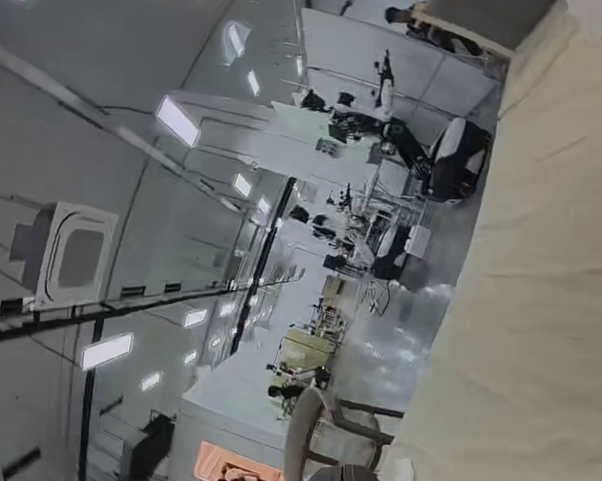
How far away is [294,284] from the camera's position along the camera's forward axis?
755.4 centimetres

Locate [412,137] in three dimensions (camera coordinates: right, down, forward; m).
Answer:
(0.870, -0.868, 2.655)

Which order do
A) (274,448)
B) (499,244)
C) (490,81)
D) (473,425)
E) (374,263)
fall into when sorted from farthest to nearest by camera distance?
(274,448) > (374,263) > (490,81) > (499,244) > (473,425)

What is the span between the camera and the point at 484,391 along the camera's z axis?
1.793ft

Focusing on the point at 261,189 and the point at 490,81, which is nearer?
the point at 490,81

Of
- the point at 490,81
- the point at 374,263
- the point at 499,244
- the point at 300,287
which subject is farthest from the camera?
the point at 300,287

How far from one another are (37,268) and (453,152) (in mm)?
3615

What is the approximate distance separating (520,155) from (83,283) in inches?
151.36

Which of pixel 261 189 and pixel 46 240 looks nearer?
pixel 46 240

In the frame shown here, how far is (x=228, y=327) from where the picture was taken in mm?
8158

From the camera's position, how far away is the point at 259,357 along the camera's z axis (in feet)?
25.05

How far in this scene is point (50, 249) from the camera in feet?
8.71

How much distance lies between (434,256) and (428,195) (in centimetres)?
61.4

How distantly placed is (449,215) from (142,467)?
708.6cm

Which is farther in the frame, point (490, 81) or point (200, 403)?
point (200, 403)

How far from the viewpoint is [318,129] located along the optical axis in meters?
4.38

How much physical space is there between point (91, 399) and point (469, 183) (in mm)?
5606

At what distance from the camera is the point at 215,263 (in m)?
8.36

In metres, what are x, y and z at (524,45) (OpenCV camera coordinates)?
(0.709, -0.718, 0.902)

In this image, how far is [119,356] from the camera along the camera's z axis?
4484 millimetres

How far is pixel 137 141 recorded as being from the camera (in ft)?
15.72

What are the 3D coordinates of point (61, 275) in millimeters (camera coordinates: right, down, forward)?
(-2343, 208, 2860)

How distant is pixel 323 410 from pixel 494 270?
121.0cm
